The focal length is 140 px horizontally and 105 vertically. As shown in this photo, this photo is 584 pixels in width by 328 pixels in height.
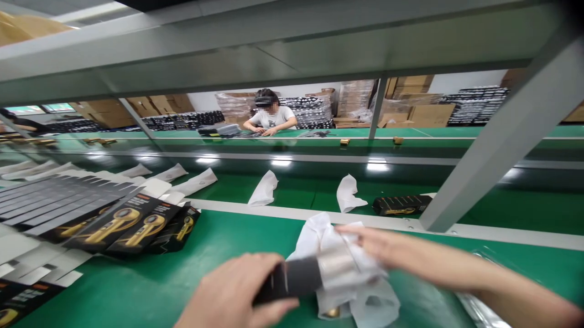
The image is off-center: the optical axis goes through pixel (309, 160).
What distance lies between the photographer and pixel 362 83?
14.690 ft

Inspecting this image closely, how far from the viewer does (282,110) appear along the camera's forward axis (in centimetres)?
137.8

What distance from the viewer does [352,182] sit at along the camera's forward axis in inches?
17.96

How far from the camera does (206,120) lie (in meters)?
4.991

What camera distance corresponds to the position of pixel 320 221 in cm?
30.8

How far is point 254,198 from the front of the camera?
16.56 inches

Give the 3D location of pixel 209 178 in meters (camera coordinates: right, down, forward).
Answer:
(-0.377, 0.088, 0.545)

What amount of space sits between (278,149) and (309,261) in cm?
163.2

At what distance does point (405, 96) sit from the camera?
344.4 centimetres

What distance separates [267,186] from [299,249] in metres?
0.252

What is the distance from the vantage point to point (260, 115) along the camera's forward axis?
4.679ft

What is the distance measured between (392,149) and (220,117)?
5983 millimetres

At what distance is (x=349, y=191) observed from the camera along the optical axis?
16.94 inches

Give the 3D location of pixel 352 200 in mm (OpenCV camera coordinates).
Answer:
(119, 142, 395)

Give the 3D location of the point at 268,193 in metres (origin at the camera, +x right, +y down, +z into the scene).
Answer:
(-0.122, 0.130, 0.439)
